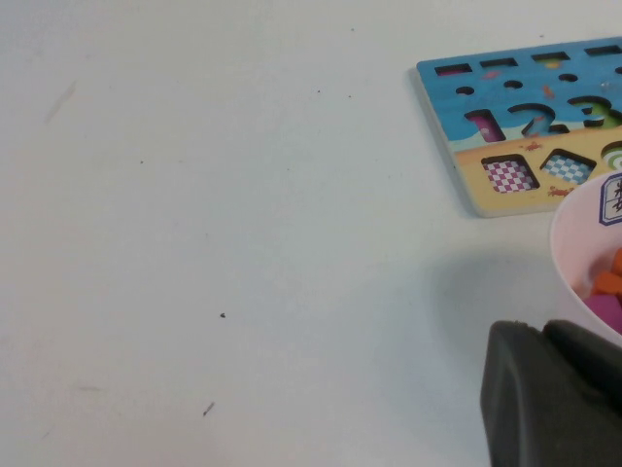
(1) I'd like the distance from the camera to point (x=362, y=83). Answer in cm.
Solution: 48.2
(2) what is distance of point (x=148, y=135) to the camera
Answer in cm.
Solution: 44.9
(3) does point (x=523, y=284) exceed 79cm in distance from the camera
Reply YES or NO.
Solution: NO
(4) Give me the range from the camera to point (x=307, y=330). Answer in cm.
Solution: 31.2
